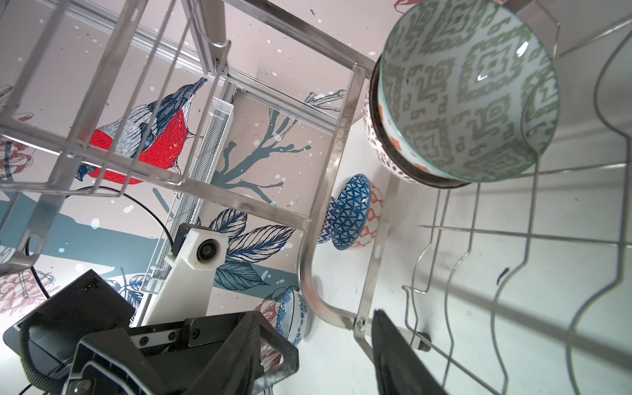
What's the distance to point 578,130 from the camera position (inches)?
6.5
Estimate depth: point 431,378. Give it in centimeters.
6.1
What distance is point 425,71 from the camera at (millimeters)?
180
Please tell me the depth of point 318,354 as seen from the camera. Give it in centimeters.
42.1
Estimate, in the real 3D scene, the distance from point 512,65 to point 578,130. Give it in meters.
0.069
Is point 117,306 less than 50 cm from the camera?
yep
